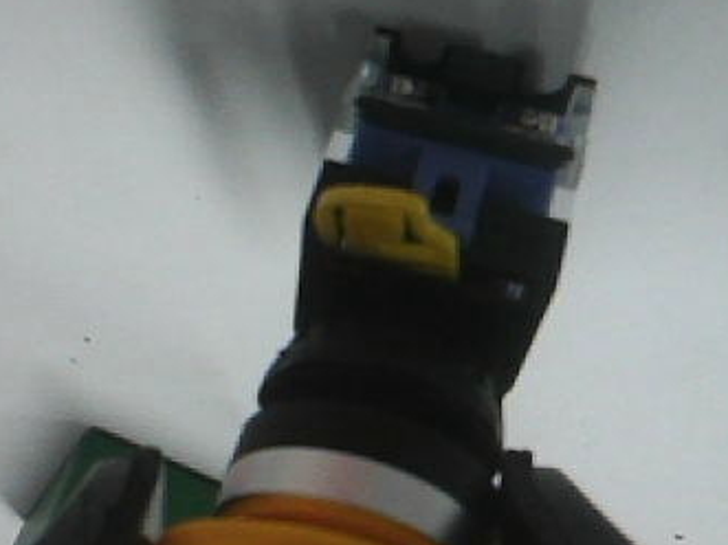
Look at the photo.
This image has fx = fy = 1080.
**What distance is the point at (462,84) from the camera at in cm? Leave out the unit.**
13.3

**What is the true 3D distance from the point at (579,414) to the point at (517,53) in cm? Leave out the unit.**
7.5

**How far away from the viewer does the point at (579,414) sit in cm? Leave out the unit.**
19.3

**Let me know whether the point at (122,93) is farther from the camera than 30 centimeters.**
nope

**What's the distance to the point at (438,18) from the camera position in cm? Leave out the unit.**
14.4

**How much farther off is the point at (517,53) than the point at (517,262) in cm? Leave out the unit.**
2.5

